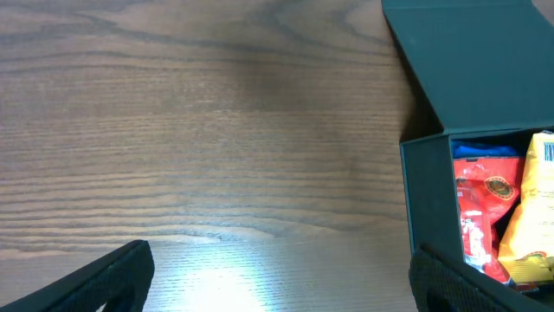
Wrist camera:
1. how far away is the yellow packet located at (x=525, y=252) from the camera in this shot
Around 28 cm
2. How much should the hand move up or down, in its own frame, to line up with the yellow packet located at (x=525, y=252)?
Down: 14 cm
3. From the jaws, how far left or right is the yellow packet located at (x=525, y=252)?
Right: 25 cm
